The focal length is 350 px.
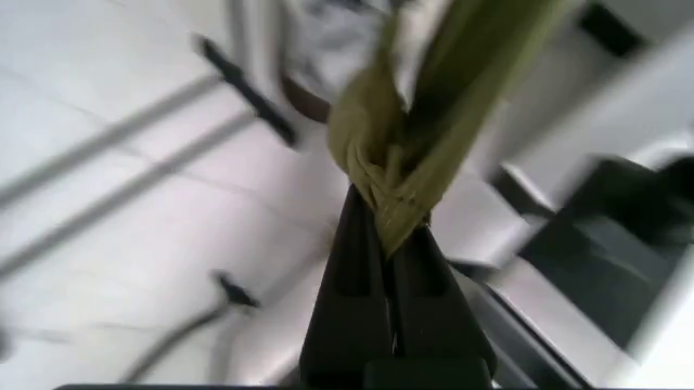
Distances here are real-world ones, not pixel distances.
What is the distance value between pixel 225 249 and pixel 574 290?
659 millimetres

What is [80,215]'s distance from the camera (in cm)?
75.6

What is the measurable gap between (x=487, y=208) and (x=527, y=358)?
64.1 centimetres

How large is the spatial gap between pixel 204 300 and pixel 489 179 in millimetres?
777

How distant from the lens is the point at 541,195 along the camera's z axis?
840 mm

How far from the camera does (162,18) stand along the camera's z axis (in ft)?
3.209

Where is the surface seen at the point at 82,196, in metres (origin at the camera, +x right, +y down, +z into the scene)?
(-0.583, 0.002, 0.771)

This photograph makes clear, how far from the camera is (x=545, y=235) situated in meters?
0.376

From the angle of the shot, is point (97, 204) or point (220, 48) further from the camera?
point (220, 48)

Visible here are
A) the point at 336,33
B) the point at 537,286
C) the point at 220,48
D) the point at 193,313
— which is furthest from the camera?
the point at 220,48

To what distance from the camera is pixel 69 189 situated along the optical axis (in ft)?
2.532

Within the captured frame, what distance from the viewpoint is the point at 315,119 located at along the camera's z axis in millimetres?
924

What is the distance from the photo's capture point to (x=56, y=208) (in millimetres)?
753

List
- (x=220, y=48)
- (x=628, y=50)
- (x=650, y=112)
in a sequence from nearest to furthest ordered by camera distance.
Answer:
(x=650, y=112) < (x=220, y=48) < (x=628, y=50)

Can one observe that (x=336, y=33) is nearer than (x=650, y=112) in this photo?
Yes

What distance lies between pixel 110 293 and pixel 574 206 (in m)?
0.830

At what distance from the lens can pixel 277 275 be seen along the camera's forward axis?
780mm

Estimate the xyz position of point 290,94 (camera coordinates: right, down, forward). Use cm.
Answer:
(-14.2, -26.0, 90.1)

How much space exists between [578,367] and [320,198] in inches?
24.70

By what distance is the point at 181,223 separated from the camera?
0.786 meters

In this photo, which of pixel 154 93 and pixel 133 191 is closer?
pixel 133 191

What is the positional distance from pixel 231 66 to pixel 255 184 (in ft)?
1.089

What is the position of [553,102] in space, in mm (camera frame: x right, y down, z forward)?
(658, -296, 1105)
